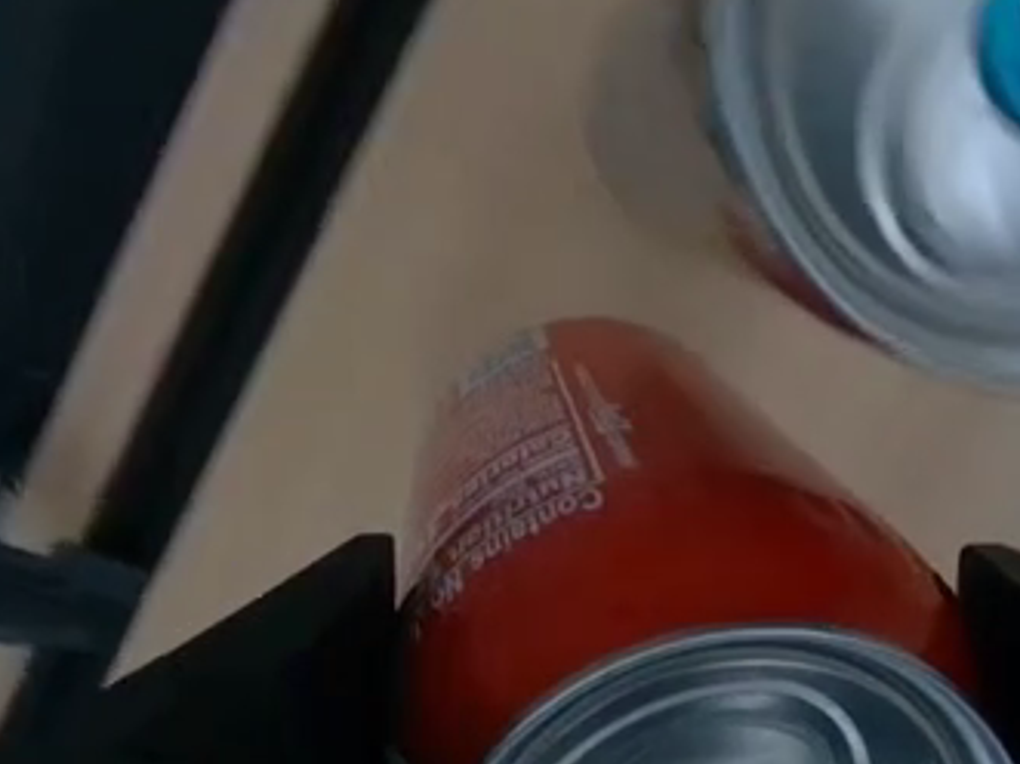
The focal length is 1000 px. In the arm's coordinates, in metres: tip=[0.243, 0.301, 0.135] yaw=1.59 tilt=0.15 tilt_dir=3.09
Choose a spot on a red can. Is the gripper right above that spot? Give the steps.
Red can: at (654, 583)
Spot straight below the gripper: (705, 595)
Gap right in the picture: about -0.007 m
Gap up in the picture: about 0.012 m
Picture right, in the arm's axes = (cos(yaw), sin(yaw)) = (cos(1.59), sin(1.59)) = (-0.019, 1.000)
Picture up, in the arm's axes = (-sin(yaw), cos(yaw)) = (-1.000, -0.019)
Move = gap right * picture right + gap up * picture up = -0.007 * (-0.019, 1.000) + 0.012 * (-1.000, -0.019) = (-0.012, -0.007) m
Goal = tip + move = (0.243, 0.301) + (-0.012, -0.007) = (0.231, 0.294) m
Distance to move = sqrt((-0.012)^2 + (-0.007)^2) = 0.014 m
Lined up (within 0.02 m)? 0.014 < 0.02, so yes
